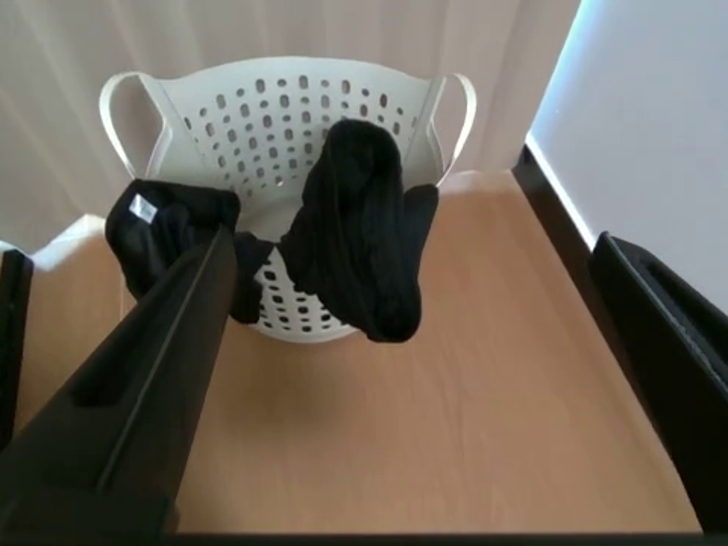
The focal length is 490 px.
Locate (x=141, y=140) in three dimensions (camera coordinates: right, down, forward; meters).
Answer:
(-0.367, -0.219, 0.822)

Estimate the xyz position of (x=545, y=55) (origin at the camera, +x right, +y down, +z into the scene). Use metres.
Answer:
(0.305, -0.367, 0.819)

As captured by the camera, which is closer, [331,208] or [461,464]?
[331,208]

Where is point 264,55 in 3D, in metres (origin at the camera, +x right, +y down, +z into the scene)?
(-0.153, -0.336, 0.762)

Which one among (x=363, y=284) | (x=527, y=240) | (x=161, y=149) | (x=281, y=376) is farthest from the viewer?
(x=527, y=240)

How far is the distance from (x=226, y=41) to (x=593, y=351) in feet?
2.579

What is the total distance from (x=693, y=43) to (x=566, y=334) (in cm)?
49.1

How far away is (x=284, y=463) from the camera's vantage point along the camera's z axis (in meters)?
0.750

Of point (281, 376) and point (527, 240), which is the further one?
point (527, 240)

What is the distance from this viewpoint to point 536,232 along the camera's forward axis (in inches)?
39.59

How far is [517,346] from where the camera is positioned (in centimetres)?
86.8

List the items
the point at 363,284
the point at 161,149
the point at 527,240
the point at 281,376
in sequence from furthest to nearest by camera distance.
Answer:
1. the point at 527,240
2. the point at 281,376
3. the point at 161,149
4. the point at 363,284

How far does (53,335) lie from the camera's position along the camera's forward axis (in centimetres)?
85.6

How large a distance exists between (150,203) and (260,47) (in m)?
0.329

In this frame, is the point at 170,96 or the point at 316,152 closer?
the point at 170,96

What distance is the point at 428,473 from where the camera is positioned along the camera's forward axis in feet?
2.450

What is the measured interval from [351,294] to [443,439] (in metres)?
0.370

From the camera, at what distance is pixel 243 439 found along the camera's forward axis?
0.767 metres

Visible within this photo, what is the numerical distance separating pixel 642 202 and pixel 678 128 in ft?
0.409

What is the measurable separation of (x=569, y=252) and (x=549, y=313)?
0.127 meters

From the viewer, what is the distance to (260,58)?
0.763 meters

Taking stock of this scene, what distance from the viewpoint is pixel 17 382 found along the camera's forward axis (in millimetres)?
807

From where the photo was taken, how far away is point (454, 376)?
2.733 feet
